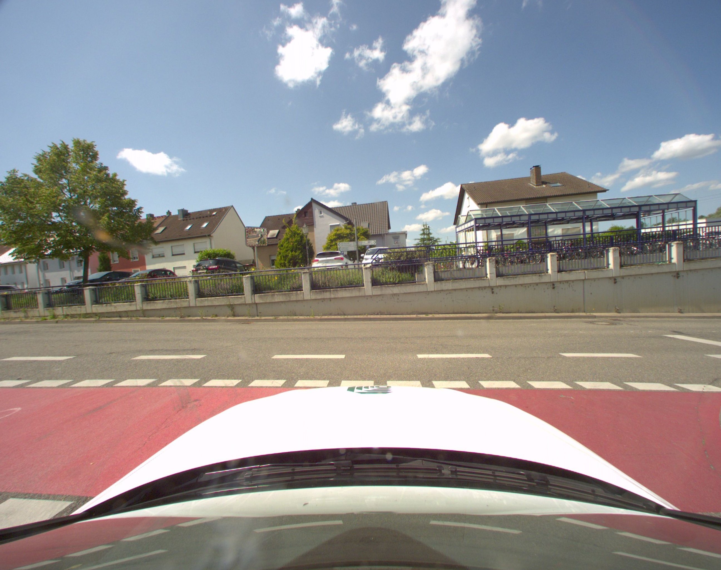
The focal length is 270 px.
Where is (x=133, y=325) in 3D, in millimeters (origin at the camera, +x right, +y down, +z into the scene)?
(-9352, 1675, 10890)

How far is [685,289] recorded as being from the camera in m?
11.2

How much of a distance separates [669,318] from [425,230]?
4471 cm

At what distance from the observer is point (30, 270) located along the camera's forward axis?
45152 millimetres

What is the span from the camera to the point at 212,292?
11.8 meters

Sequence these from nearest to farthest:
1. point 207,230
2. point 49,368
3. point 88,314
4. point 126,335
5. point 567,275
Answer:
point 49,368, point 126,335, point 567,275, point 88,314, point 207,230

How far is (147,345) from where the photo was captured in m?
7.01

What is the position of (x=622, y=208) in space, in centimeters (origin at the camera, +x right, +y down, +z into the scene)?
(1291, -372, 1354)

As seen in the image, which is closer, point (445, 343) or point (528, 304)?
point (445, 343)

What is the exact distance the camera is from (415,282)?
1149cm

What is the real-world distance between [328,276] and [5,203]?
1493 cm

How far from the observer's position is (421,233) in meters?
53.7

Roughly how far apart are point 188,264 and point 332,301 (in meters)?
33.9

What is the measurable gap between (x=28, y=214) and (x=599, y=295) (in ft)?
84.4

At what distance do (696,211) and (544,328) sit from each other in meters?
12.8

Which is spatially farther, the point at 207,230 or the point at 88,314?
the point at 207,230

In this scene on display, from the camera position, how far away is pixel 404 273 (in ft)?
37.9

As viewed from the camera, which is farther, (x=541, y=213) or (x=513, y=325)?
(x=541, y=213)

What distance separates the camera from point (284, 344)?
680 cm

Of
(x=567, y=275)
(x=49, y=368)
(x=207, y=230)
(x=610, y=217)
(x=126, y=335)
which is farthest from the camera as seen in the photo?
(x=207, y=230)

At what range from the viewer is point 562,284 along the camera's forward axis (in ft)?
36.9

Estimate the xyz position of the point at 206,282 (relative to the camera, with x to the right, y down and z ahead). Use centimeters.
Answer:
(-702, -4, 1193)

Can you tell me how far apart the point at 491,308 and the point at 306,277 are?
7819 millimetres
